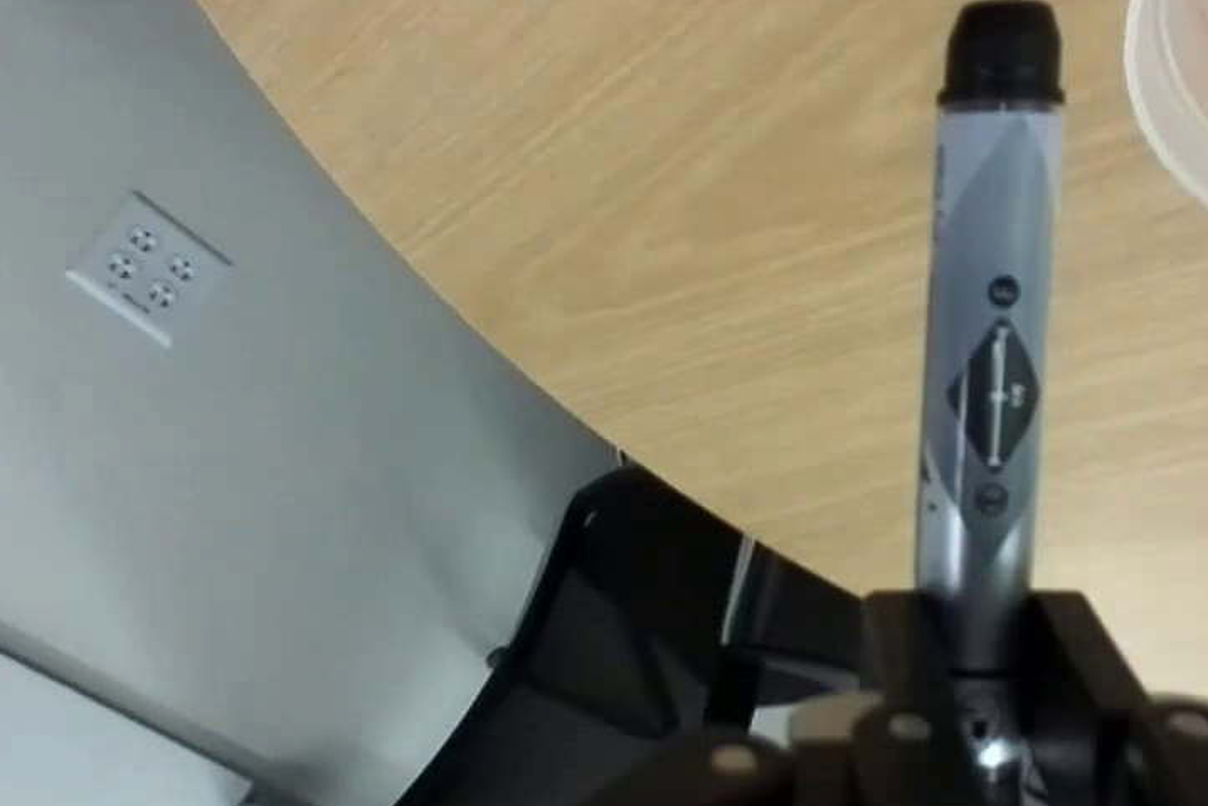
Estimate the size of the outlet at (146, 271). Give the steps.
Actual size ≈ 12.2 cm
Endpoints: (117, 312), (182, 223)
Size in the image = √((182 - 117)² + (312 - 223)²) = 110 px
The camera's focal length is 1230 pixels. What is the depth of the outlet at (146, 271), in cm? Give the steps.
Distance from the camera = focal length × actual size / size in the image = 1230 × 12.2 / 110 = 136.4 cm
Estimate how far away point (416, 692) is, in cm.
143.5
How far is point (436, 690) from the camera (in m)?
1.454
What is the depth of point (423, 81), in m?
0.450
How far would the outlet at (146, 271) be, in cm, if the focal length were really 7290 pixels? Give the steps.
Distance from the camera = focal length × actual size / size in the image = 7290 × 12.2 / 110 = 808.5 cm
